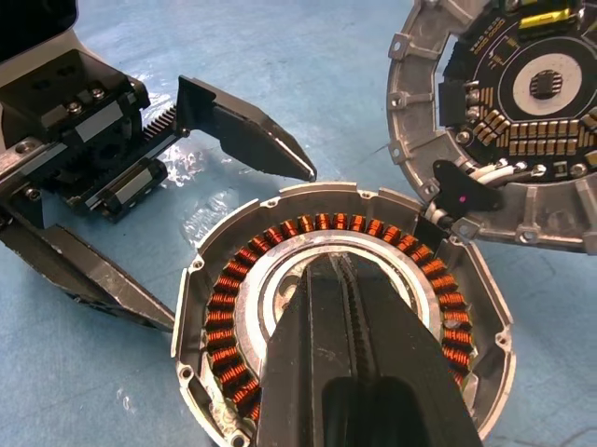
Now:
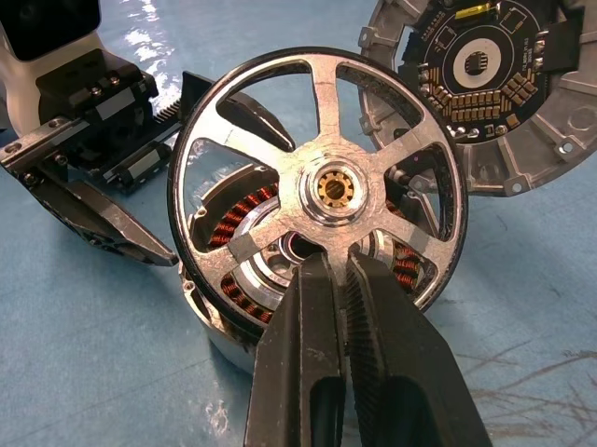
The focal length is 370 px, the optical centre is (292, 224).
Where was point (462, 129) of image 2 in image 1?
[522, 165]
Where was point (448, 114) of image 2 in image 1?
[503, 145]
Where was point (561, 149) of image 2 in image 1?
out of view
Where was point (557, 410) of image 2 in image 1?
out of view
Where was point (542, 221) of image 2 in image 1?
[593, 260]
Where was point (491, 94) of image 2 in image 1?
[565, 124]
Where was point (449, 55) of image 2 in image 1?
[508, 72]
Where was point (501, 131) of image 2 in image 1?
[579, 172]
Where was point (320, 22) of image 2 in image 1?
[322, 20]
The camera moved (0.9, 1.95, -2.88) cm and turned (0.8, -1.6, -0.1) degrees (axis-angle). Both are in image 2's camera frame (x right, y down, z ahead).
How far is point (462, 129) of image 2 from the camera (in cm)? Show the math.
Match in image 1: (522, 165)
Lens distortion: small
With the camera's turn undone = (522, 165) rotated by (-0.8, 1.6, 0.1) degrees = (536, 170)
Disparity in x = 536 - 462 = 74 px
Pixels from centre = 536 - 292 = 244 px
Depth = (focal length · move right - pixels from centre · move ahead) / disparity = (370 · 0.9 - 244 · (-2.88)) / 74 = (333 - (-702.72)) / 74 = 1035.72 / 74 = 14.0 cm
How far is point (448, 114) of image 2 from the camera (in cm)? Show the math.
Match in image 1: (503, 145)
Lens distortion: small
With the camera's turn undone = (503, 145) rotated by (-0.8, 1.6, 0.1) degrees = (516, 150)
Disparity in x = 516 - 448 = 68 px
Pixels from centre = 516 - 292 = 224 px
Depth = (focal length · move right - pixels from centre · move ahead) / disparity = (370 · 0.9 - 224 · (-2.88)) / 68 = (333 - (-645.12)) / 68 = 978.12 / 68 = 14.4 cm
